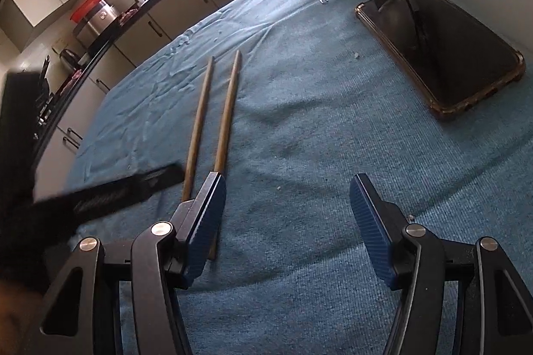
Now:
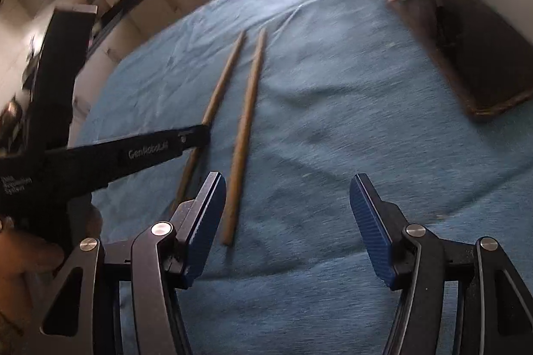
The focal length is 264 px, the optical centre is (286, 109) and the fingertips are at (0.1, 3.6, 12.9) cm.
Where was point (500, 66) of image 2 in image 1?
[465, 62]
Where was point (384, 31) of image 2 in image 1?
[351, 41]
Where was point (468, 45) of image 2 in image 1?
[434, 44]
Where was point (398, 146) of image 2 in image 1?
[366, 152]
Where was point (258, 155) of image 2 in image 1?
[236, 171]
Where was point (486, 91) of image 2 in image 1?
[452, 88]
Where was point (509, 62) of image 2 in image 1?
[475, 57]
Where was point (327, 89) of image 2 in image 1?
[298, 103]
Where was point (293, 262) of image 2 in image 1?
[271, 271]
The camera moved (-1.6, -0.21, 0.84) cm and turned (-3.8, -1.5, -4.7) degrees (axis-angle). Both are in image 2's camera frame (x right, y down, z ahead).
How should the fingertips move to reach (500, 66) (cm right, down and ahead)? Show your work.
Match in image 1: (465, 62)
Lens distortion: too large to triangulate
Estimated depth: about 13.0 cm
Right of the camera: about 14.1 cm
Down from the camera: about -2.8 cm
From the fingertips = (right, down, depth) - fingertips = (14.1, -2.8, 13.0) - (0.1, 3.6, 12.9) = (14.0, -6.4, 0.1) cm
Between the fingers? no
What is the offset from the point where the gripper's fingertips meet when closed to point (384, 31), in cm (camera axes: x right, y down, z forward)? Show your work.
Match in image 1: (351, 41)
Lens distortion: too large to triangulate
Estimated depth: about 21.5 cm
Right of the camera: about 8.7 cm
Down from the camera: about -6.9 cm
From the fingertips = (right, down, depth) - fingertips = (8.7, -6.9, 21.5) - (0.1, 3.6, 12.9) = (8.6, -10.5, 8.6) cm
Between the fingers? no
